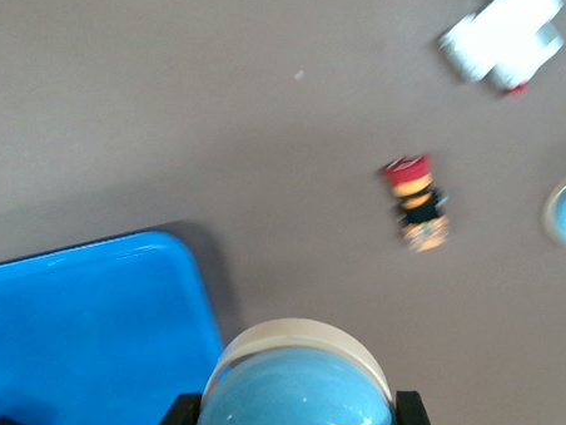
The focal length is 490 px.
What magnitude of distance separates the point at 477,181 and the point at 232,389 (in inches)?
13.70

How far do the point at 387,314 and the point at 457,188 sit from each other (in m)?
0.136

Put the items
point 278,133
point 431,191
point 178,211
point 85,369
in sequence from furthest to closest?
point 85,369 > point 178,211 > point 278,133 > point 431,191

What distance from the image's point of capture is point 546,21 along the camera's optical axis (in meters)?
0.349

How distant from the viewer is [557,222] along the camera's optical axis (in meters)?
0.398

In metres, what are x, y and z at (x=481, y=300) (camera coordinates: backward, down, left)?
(-0.441, 0.083, -0.189)

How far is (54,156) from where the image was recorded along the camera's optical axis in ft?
1.510

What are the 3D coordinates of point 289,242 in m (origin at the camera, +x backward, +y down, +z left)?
(-0.451, 0.028, -0.007)

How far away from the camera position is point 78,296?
488 millimetres

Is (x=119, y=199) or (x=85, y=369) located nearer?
(x=119, y=199)

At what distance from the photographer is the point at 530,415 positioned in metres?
0.463

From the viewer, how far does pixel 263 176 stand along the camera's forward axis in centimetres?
44.0

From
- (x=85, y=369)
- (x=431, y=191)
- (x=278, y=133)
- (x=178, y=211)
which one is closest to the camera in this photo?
(x=431, y=191)

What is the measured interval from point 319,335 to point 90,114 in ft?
1.214

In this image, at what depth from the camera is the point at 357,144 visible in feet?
1.388

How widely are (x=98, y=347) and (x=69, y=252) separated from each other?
0.374 ft

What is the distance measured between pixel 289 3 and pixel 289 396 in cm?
35.4

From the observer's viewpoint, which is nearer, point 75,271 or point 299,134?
point 299,134

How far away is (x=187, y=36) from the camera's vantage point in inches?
16.59

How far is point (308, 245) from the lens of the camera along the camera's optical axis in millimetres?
449

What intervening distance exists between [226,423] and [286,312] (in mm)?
343

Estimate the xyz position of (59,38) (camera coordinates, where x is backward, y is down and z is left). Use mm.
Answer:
(-435, -147, 188)

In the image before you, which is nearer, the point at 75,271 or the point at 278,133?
the point at 278,133
